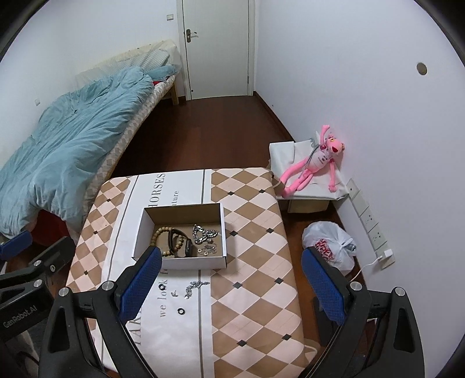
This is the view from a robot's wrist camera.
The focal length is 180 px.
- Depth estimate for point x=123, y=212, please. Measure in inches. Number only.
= 17.4
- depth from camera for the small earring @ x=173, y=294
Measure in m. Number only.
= 0.311
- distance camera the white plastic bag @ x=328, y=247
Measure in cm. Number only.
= 62.3
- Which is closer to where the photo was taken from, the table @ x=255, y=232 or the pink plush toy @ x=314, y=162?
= table
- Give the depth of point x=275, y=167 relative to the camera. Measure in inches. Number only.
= 37.6
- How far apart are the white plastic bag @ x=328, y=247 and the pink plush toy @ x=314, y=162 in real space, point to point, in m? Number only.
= 0.434
